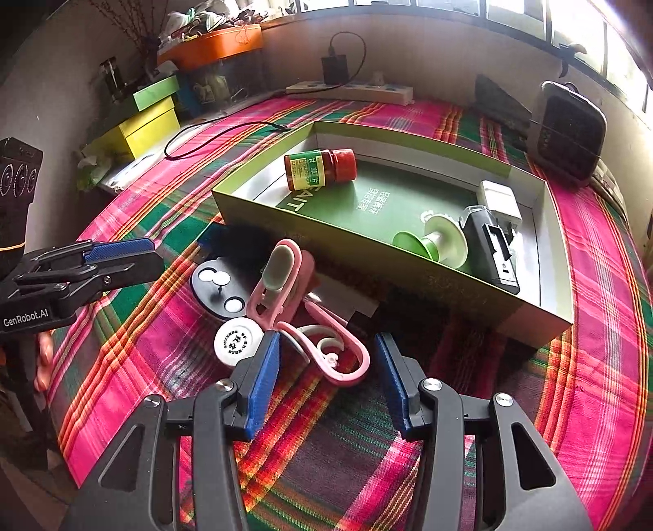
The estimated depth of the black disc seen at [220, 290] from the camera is 13.4cm.
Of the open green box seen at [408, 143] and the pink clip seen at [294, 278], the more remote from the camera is the open green box.
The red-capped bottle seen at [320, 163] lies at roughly 18.3cm from the camera.
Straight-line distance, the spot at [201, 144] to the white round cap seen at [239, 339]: 36.4cm.
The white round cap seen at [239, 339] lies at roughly 11.5cm from the camera.
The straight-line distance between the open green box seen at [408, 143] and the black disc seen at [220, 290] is 20.1cm.
